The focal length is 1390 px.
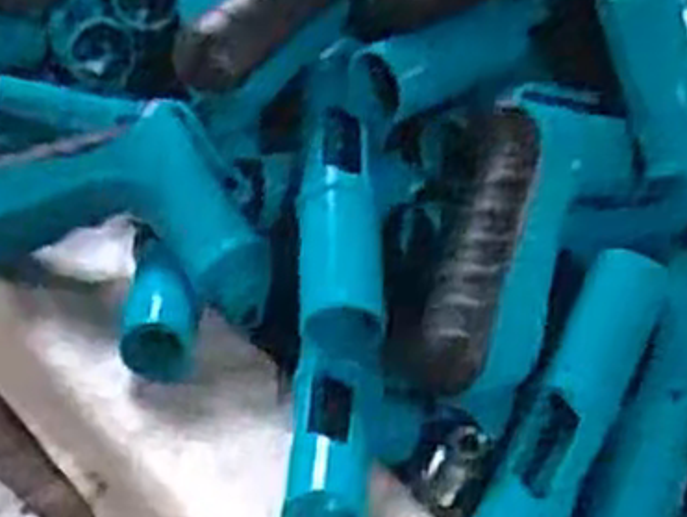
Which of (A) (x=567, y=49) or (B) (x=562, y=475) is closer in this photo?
(B) (x=562, y=475)

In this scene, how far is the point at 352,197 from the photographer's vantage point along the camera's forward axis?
0.509 m

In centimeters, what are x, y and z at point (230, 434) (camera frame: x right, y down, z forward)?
(-4.1, 6.4, 50.3)

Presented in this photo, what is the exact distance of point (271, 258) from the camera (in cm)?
53.9

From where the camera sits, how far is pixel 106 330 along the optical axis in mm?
537

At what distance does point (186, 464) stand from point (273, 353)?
69 mm

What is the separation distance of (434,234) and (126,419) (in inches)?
5.21

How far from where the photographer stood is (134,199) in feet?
1.749

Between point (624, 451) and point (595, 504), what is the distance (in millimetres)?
22

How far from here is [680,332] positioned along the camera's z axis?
1.663 ft

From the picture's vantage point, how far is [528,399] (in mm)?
490

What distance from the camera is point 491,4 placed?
53.6cm

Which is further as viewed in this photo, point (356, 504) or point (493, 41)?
point (493, 41)

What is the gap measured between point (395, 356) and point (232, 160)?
9.8 centimetres

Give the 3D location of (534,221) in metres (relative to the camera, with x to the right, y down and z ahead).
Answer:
(0.068, -0.013, 0.506)

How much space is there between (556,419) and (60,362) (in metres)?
0.186

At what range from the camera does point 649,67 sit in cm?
50.9

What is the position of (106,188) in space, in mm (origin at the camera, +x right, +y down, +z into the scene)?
(-91, -27, 536)

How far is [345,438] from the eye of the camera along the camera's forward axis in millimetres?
472

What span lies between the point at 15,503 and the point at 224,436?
0.088 meters

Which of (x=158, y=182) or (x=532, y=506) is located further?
(x=158, y=182)
